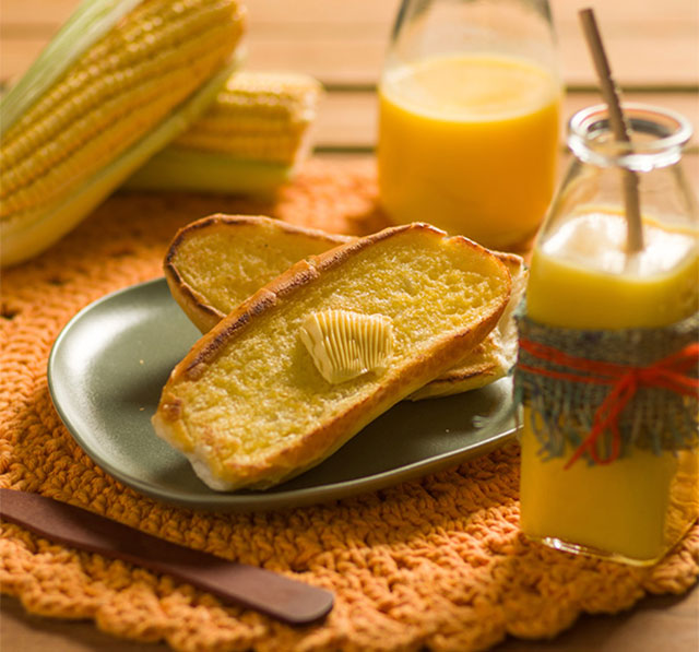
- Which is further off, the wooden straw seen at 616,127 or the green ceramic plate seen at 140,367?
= green ceramic plate
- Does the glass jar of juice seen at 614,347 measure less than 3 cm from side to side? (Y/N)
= N
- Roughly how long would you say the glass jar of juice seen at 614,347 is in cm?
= 14.1
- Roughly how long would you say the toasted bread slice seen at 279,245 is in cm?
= 14.0
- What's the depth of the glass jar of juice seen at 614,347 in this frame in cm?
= 49.2
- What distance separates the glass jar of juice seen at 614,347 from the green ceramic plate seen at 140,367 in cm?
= 20.3
